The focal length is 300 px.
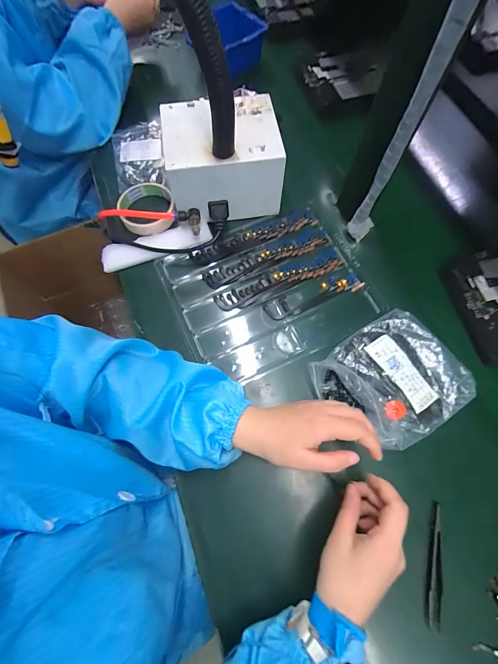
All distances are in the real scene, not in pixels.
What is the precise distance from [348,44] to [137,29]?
45.7cm

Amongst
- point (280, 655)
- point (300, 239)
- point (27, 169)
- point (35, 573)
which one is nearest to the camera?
point (35, 573)

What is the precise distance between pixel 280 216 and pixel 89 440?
0.41m

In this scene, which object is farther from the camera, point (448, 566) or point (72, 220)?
point (72, 220)

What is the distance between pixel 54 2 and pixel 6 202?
1.309 feet

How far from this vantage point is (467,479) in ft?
1.14

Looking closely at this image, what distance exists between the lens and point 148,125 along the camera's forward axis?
0.56 meters

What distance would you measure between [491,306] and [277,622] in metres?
0.44

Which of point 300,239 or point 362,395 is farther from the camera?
point 300,239

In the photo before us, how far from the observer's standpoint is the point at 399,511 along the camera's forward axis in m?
0.27

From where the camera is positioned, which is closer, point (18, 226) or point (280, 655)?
point (280, 655)

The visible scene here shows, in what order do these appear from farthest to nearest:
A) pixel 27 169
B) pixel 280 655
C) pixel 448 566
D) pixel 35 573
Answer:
pixel 27 169 → pixel 448 566 → pixel 280 655 → pixel 35 573

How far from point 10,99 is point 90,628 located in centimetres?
64.8

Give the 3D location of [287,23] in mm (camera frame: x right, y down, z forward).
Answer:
(86, -695, 687)

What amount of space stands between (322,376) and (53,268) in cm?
74.3

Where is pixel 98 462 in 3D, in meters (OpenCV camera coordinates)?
(-0.147, 0.127, 0.297)

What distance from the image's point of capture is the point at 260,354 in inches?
15.97

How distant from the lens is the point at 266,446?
11.66 inches

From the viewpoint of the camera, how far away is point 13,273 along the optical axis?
744 mm

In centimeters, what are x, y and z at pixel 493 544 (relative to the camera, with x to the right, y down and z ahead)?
(26.2, 22.7, 32.6)

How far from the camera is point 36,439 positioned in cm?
24.6

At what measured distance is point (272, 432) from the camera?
0.964 feet

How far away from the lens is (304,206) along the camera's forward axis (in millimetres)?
490
